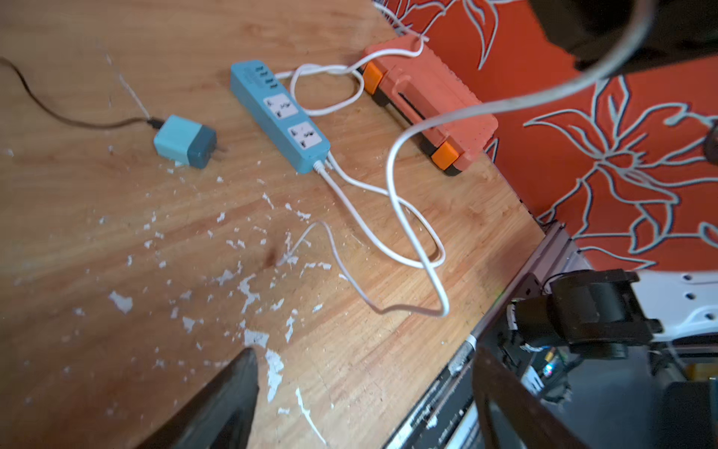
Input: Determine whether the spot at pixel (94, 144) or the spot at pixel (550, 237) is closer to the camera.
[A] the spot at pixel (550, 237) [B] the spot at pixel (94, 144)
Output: [B]
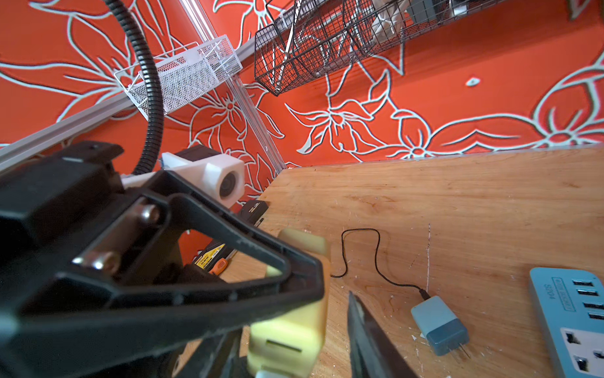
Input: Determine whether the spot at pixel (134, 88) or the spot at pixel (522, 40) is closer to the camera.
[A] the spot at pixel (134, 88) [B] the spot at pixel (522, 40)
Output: [B]
